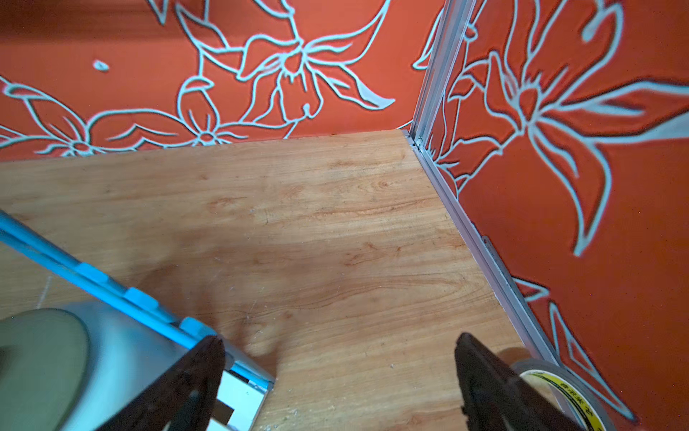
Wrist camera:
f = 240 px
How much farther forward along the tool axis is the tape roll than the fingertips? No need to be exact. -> 9 cm
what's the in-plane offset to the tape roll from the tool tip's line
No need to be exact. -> right by 20 cm and down by 16 cm
